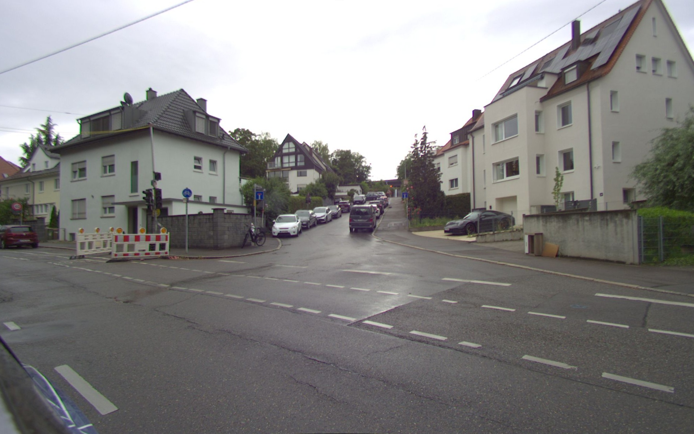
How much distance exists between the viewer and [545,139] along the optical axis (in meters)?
25.2

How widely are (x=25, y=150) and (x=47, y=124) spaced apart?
671 cm

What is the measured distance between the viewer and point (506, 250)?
594 inches

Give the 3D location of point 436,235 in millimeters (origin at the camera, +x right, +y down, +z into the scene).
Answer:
(6010, 1240, 22754)

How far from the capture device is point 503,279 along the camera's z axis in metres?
8.11

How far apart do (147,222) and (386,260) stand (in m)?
18.0

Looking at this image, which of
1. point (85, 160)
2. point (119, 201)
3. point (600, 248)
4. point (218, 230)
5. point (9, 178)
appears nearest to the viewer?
point (600, 248)

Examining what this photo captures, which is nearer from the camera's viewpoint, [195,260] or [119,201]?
[195,260]

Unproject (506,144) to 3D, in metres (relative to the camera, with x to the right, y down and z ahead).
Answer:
(12.26, -5.11, 26.79)

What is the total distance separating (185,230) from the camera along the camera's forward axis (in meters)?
18.8

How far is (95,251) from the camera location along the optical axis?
20.3 metres

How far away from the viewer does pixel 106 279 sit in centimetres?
994

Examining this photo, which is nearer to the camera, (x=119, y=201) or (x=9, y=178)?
(x=119, y=201)

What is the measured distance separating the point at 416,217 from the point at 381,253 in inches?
607

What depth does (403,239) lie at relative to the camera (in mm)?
21723

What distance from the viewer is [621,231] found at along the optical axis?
34.5 feet

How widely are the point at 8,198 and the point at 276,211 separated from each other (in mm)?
44615

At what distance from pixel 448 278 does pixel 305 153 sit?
6824 cm

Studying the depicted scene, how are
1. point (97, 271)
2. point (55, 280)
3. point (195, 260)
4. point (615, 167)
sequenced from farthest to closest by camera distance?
point (615, 167) → point (195, 260) → point (97, 271) → point (55, 280)

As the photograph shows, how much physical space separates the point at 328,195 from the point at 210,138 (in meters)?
26.8

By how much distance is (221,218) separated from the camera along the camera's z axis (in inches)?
685

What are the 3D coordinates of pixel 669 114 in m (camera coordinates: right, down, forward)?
(21.22, -6.38, 23.33)

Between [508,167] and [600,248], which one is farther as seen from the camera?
[508,167]
